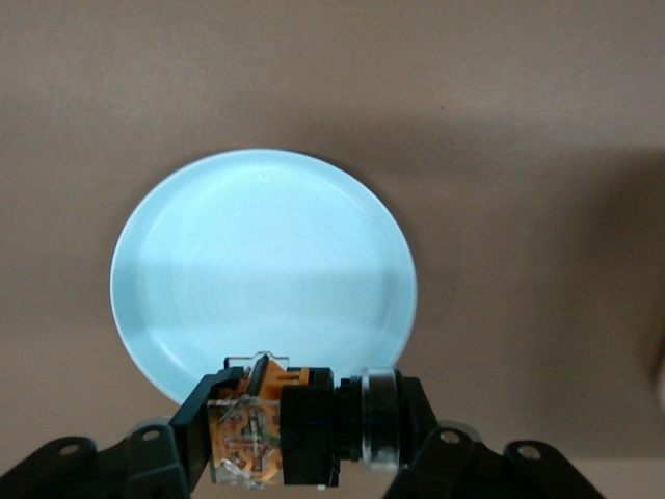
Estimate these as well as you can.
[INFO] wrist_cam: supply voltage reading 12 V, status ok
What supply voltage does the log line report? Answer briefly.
12 V

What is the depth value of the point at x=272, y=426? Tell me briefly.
12.9 cm from the camera.

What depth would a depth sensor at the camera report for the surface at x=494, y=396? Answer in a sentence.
It's about 30.8 cm away.

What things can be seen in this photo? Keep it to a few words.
A round plate and the gripper

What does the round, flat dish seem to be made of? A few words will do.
Smooth plastic, it seems

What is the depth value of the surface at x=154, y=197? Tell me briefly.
Around 22.1 cm.

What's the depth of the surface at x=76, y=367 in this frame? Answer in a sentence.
I'd say 26.9 cm.

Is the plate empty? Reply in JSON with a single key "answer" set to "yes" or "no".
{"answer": "yes"}

